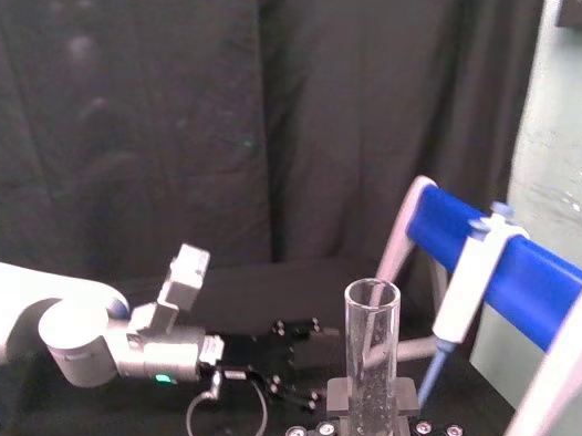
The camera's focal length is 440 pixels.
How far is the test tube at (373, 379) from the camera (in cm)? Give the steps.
Physical span: about 1.5 cm
Opposite edges: (346, 379), (395, 379)
Span in pixels = 395 - 346 = 49 px
Distance = focal length * physical span / span in pixels = 440 * 1.5 / 49 = 13.5 cm
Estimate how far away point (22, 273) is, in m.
0.450
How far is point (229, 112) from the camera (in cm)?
74.1
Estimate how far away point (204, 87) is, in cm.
71.4
